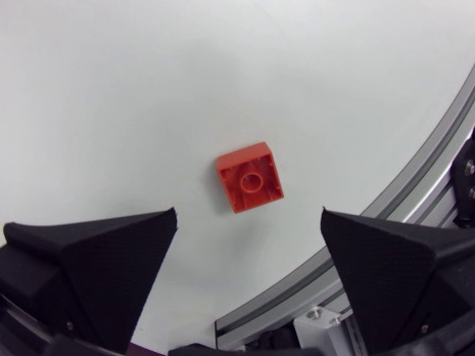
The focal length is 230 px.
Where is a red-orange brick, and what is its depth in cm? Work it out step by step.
Location: (250, 178)
Opposite edges: (222, 186), (274, 169)
Size in the image = √((274 − 222)² + (186 − 169)²) = 55 px
Real size ≈ 3.2 cm
Distance = focal length × real size ÷ size in the image = 230 × 3.2 ÷ 55 = 13.4 cm
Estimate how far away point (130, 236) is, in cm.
6.7
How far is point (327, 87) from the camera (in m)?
0.14
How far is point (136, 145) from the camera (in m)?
0.14
